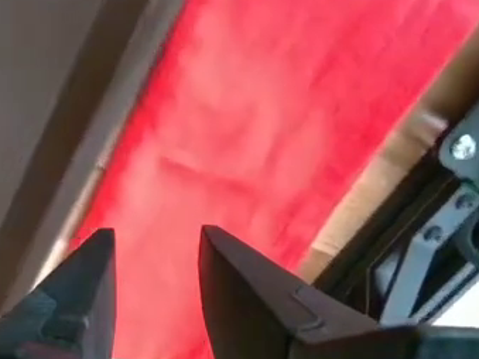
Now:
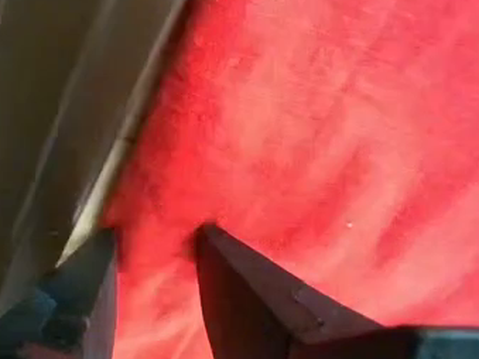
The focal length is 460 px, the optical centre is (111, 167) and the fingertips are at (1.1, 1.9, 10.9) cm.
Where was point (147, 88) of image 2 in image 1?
[139, 89]
